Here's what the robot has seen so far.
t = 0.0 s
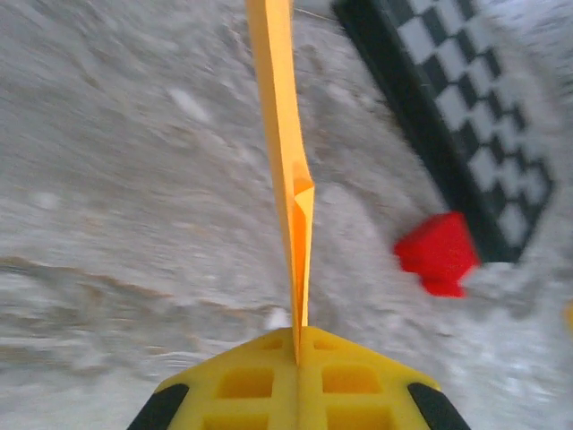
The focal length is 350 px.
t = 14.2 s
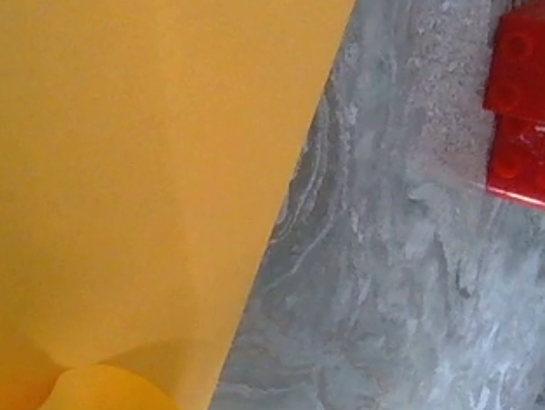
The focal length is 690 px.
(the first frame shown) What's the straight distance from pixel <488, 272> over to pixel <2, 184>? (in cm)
49.2 cm
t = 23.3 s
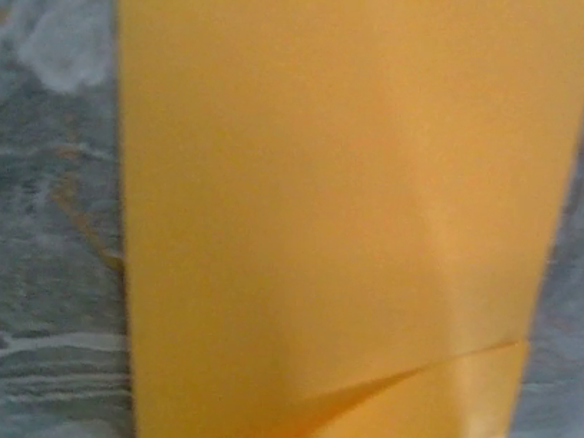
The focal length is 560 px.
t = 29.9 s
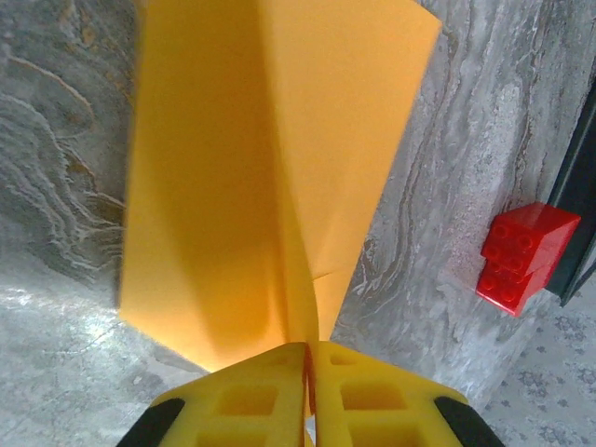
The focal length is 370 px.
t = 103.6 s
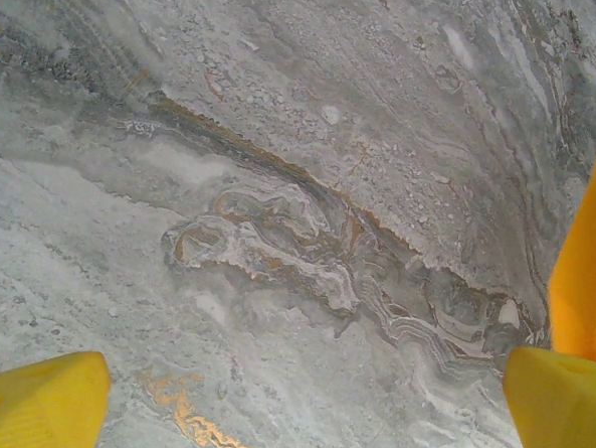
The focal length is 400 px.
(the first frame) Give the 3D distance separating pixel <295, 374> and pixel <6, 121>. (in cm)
22.9 cm
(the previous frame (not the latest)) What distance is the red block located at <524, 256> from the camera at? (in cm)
23.6 cm
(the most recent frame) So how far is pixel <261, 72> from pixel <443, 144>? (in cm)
12.3 cm
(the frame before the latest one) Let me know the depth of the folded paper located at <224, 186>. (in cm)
9.8 cm
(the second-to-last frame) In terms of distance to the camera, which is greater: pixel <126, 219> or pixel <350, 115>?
pixel <350, 115>
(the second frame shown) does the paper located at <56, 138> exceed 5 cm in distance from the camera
yes
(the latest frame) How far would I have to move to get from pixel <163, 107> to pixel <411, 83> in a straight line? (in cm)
14.7 cm
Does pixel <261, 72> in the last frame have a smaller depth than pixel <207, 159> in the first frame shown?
yes
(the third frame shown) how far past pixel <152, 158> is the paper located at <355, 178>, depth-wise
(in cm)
2.0 cm
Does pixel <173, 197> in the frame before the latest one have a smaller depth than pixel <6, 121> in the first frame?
yes
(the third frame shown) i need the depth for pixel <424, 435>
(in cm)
12.8 cm
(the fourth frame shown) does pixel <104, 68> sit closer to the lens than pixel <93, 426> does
yes
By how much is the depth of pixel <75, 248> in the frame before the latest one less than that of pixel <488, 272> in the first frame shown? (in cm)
36.1 cm
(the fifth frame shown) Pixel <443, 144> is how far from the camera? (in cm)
24.5 cm
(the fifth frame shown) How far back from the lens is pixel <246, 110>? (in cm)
19.0 cm
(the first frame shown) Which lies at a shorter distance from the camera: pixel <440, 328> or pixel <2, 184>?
pixel <2, 184>
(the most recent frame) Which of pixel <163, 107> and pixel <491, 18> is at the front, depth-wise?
pixel <163, 107>
